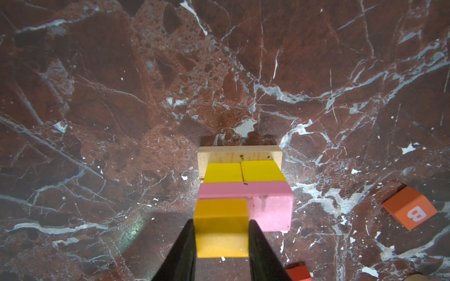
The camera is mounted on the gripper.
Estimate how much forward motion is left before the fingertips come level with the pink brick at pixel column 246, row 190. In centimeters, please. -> Around 1.6 centimeters to go.
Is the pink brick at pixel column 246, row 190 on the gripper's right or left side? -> Confirmed: right.
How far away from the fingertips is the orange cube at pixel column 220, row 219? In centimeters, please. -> Distance is 1.5 centimeters.
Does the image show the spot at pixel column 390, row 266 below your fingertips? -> Yes.
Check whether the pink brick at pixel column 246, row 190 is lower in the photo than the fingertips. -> No.
